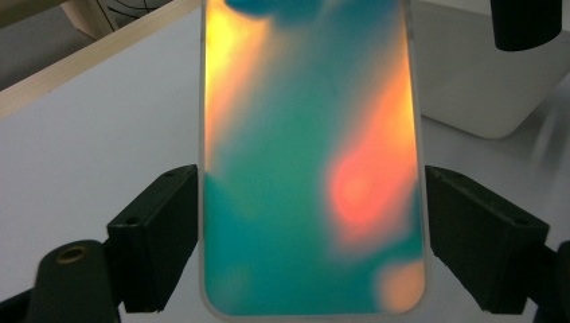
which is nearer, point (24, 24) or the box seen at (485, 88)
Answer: the box seen at (485, 88)
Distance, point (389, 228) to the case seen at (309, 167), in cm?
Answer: roughly 3.1 cm
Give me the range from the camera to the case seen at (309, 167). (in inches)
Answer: roughly 3.7 in
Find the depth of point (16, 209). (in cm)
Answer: roughly 22.8 cm
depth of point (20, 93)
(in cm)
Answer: roughly 35.5 cm
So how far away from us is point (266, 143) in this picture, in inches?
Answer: roughly 3.8 in
